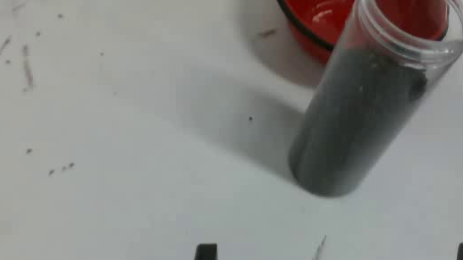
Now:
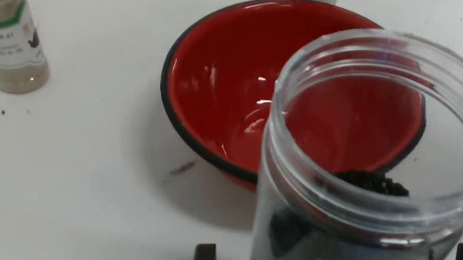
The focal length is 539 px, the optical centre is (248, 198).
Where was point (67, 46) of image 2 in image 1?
out of view
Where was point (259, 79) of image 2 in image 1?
out of view
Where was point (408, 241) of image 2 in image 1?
[416, 67]
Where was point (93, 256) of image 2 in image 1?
[200, 80]
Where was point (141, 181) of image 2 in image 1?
[237, 37]
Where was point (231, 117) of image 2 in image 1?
[308, 3]
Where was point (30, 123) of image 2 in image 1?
out of view
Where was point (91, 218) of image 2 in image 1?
[200, 54]
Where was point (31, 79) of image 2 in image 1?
out of view
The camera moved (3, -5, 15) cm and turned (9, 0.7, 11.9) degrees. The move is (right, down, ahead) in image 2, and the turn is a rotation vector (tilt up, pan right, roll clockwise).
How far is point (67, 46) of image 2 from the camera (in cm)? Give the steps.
Same point in image 1: out of view, so can't triangulate
Depth ~ 40.9 cm
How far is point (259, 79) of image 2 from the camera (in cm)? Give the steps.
Same point in image 1: out of view, so can't triangulate
Depth ~ 37.7 cm
